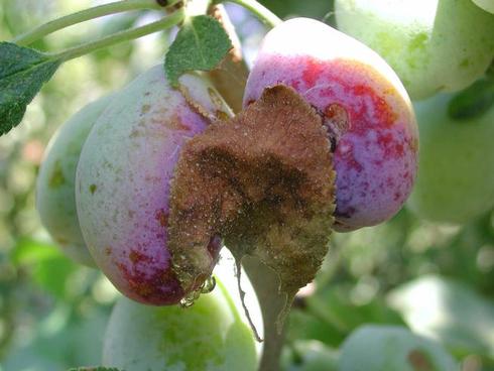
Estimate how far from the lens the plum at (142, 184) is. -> Roughly 23.5 cm.
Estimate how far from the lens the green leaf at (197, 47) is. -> Roughly 25.8 cm.
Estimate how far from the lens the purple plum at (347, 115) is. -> Roughly 22.8 cm.
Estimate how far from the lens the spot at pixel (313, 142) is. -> Roughly 22.9 cm.
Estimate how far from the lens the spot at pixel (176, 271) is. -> Roughly 23.3 cm.
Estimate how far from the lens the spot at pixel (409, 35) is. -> Roughly 26.5 cm.
